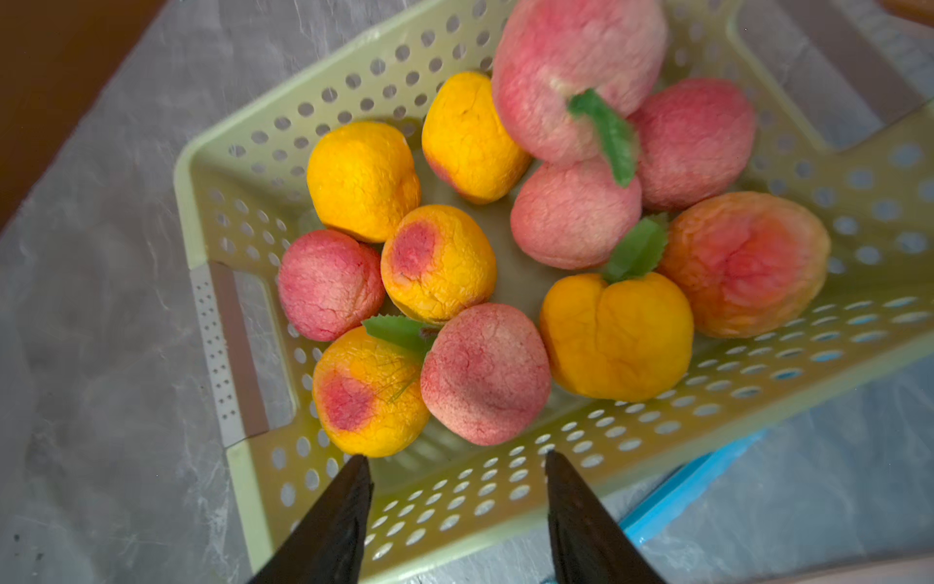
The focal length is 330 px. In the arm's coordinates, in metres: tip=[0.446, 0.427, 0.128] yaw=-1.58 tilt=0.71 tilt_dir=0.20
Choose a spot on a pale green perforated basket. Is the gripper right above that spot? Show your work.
Pale green perforated basket: at (454, 496)
Spot straight below the gripper: (478, 438)
Offset right in the image ≈ -0.013 m
Offset up in the image ≈ -0.025 m
Image right, in the arm's axes = (cos(yaw), sin(yaw)) = (cos(-1.58), sin(-1.58)) = (-0.009, -1.000)
Image up, in the arm's axes = (-sin(yaw), cos(yaw)) = (1.000, -0.009)
Move = offset right · image right + offset up · image up = -0.013 · (-0.009, -1.000) + (-0.025) · (1.000, -0.009) = (-0.025, 0.013) m
Target = tip + move = (0.446, 0.427) + (-0.025, 0.013) = (0.421, 0.440) m
Distance to move = √((-0.025)² + 0.013²) = 0.028 m
Lined up (within 0.02 m)? 0.028 ≥ 0.02, so no
